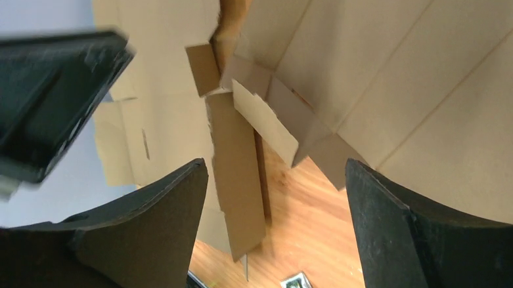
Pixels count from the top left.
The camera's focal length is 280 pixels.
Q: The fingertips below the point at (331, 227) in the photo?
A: No
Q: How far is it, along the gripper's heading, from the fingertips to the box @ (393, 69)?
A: 9.7 centimetres
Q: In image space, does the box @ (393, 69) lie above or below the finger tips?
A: Above
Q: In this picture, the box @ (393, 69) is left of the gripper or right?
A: Right
